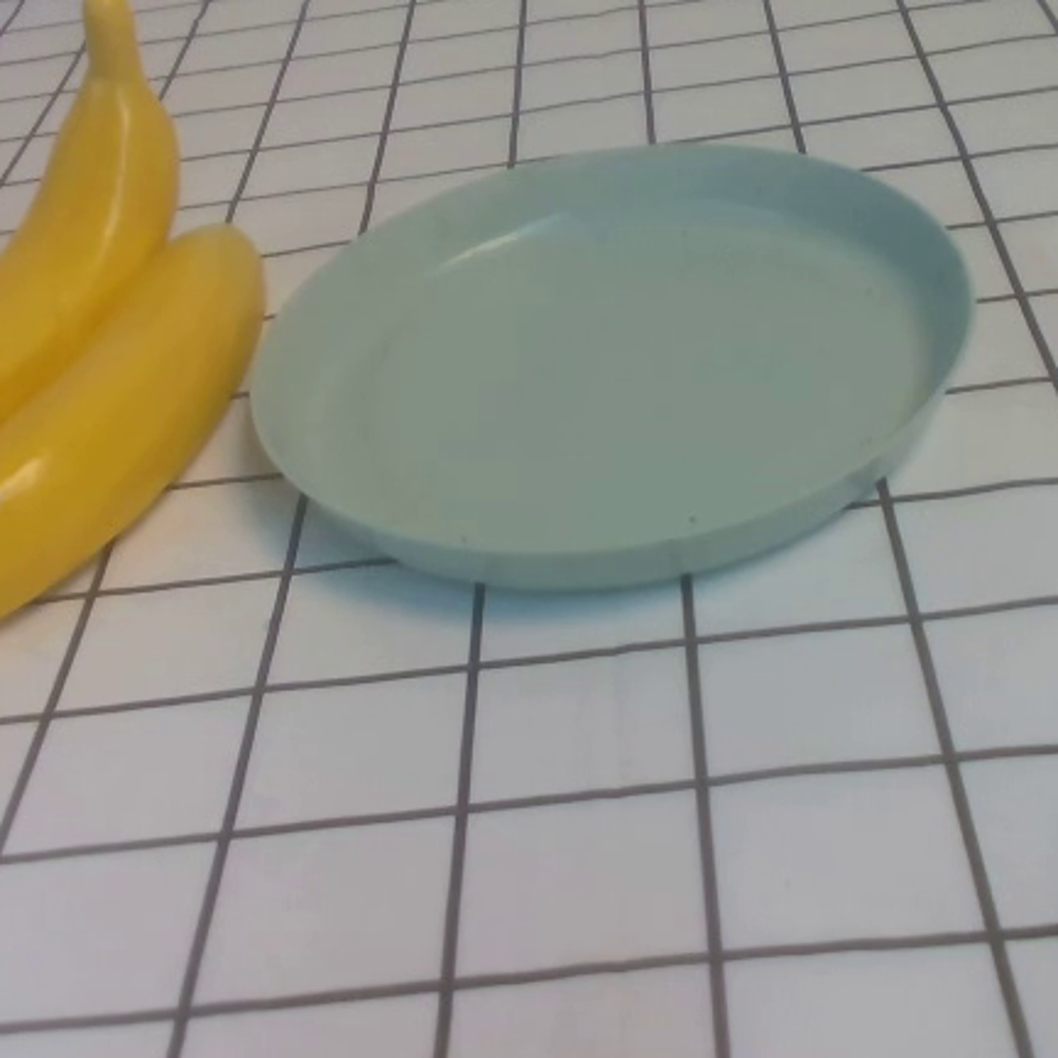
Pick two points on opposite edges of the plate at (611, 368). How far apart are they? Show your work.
Actual size ≈ 18.4 cm
Opposite edges: (259, 433), (970, 304)
Size in pixels = √((970 − 259)² + (433 − 304)²) = 723 px
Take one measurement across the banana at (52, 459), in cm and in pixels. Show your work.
Actual size ≈ 3.6 cm
Opposite edges: (15, 417), (116, 531)
Size in pixels = √((116 − 15)² + (531 − 417)²) = 152 px
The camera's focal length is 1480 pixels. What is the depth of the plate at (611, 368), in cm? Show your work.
Distance = focal length × actual size ÷ size in pixels = 1480 × 18.4 ÷ 723 = 37.7 cm
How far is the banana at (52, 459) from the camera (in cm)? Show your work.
Distance = focal length × actual size ÷ size in pixels = 1480 × 3.6 ÷ 152 = 35.1 cm
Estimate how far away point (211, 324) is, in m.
0.398
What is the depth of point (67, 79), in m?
0.621
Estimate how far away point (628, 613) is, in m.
0.332
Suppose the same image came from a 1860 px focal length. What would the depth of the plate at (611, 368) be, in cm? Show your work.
Distance = focal length × actual size ÷ size in pixels = 1860 × 18.4 ÷ 723 = 47.3 cm
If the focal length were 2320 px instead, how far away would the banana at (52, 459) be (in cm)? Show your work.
Distance = focal length × actual size ÷ size in pixels = 2320 × 3.6 ÷ 152 = 54.9 cm
